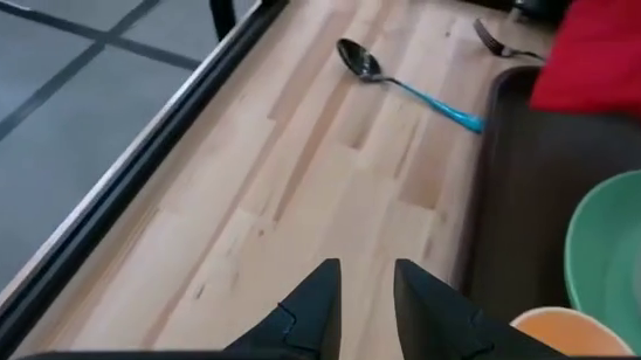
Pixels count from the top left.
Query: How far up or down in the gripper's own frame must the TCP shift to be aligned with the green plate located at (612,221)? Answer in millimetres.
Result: Move the gripper 69 millimetres down.
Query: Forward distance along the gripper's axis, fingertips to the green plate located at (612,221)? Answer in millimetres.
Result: Estimated 228 millimetres.
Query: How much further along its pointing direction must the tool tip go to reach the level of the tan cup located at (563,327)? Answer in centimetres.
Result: Around 9.8 centimetres forward.
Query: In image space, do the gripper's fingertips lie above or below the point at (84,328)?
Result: In the photo, the gripper's fingertips are above the point at (84,328).
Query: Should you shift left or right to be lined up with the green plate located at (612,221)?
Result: It's right for the green plate located at (612,221).
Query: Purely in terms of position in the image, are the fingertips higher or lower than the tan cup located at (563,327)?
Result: The fingertips are higher in the image.
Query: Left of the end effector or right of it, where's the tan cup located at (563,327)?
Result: The answer is right.
